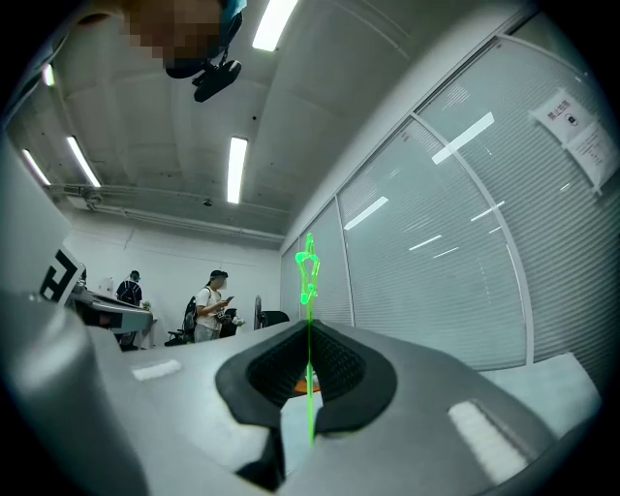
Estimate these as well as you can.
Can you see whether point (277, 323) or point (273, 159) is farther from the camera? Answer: point (273, 159)
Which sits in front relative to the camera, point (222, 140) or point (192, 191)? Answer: point (222, 140)
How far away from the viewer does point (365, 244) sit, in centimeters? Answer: around 118 centimetres
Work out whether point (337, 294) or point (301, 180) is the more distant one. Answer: point (301, 180)
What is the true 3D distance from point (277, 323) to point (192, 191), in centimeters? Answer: around 393 centimetres
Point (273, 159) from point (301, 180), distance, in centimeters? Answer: around 76 centimetres
